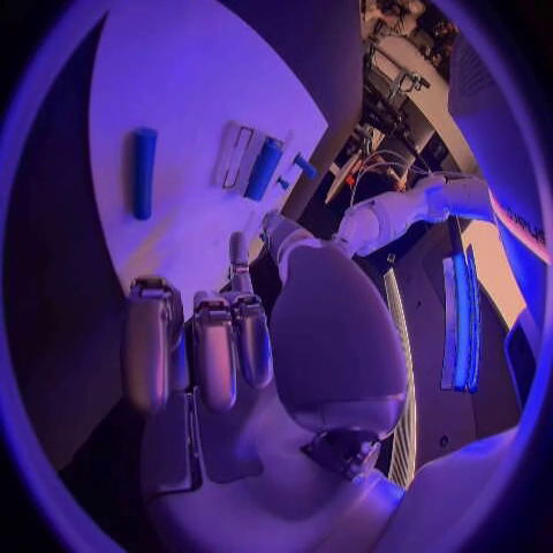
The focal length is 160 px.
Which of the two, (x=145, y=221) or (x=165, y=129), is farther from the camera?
(x=145, y=221)

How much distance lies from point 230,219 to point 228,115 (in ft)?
0.429

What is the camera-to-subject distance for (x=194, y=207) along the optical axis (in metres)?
0.143

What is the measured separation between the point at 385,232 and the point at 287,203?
0.275 m

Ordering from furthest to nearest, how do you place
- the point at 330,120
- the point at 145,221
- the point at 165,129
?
the point at 330,120 > the point at 145,221 > the point at 165,129

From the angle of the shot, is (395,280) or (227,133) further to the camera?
(395,280)

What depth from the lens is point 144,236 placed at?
10.6 cm

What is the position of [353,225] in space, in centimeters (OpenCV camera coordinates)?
(19.0, -9.5, 33.6)

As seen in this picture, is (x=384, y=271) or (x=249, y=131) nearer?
(x=249, y=131)

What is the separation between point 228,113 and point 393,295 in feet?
9.181

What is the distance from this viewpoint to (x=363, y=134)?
0.878 m

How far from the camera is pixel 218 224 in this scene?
203 mm

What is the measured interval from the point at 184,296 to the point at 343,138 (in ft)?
2.134

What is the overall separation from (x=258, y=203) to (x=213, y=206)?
0.356ft

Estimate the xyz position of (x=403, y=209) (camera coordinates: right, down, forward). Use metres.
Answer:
(0.360, -0.145, 0.325)

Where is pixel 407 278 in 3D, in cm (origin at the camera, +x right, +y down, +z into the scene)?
(212.5, 4.7, 192.9)

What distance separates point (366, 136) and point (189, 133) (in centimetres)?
133.4

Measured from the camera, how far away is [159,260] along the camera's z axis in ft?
0.458

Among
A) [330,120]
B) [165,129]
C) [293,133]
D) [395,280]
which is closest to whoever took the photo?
[165,129]

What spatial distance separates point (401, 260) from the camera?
221.1 centimetres

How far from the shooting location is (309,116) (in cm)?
19.7

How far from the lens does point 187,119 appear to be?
0.254ft

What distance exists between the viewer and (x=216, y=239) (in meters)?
0.221
